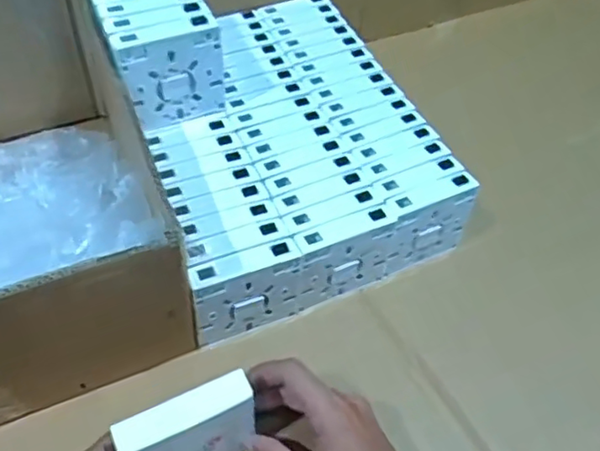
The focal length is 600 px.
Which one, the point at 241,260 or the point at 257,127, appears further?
the point at 257,127

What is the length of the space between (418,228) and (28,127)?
42.0 cm

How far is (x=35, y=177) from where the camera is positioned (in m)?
0.554

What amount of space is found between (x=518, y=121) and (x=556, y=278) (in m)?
0.270

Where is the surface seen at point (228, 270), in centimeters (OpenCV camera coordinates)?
(-5.2, 3.3, 44.0)

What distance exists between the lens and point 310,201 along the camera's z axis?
19.15 inches

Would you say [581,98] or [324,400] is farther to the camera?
[581,98]

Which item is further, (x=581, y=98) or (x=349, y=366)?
(x=581, y=98)

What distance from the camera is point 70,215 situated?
497mm

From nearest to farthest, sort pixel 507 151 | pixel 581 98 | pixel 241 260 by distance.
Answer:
pixel 241 260
pixel 581 98
pixel 507 151

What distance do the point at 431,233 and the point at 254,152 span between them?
6.80 inches

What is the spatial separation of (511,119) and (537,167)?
10.2 cm

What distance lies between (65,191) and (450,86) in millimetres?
700

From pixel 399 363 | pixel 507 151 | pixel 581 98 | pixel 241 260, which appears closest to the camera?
pixel 241 260

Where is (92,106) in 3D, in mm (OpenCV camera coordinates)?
(-220, -126, 630)

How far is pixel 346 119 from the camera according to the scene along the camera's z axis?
1.825 ft

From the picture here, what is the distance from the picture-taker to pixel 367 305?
0.532 metres

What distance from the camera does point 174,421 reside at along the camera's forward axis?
1.189 feet

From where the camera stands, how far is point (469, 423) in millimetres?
461

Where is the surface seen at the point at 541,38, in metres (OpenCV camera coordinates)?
(0.358, -0.277, 0.883)

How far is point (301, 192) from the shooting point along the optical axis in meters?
0.494

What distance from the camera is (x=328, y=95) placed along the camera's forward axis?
1.893 ft

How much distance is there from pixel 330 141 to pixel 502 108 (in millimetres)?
571
